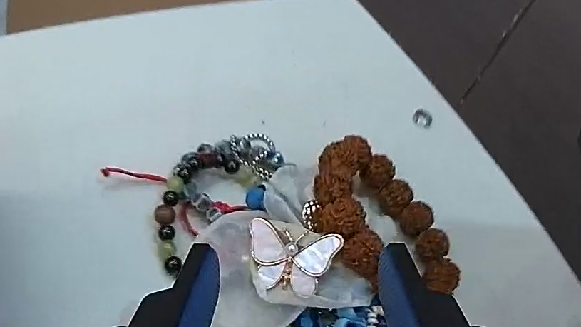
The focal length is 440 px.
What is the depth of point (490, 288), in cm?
21.9
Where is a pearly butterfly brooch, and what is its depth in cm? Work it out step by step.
Pixel: (290, 260)
Opposite edges: (251, 251), (328, 268)
Span in pixels = sqrt((328 - 251)**2 + (268 - 251)**2) = 79 px
Physical span ~ 3.4 cm
Distance from the camera = focal length * physical span / span in pixels = 440 * 3.4 / 79 = 18.9 cm
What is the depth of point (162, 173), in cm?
21.0
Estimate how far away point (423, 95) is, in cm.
30.6
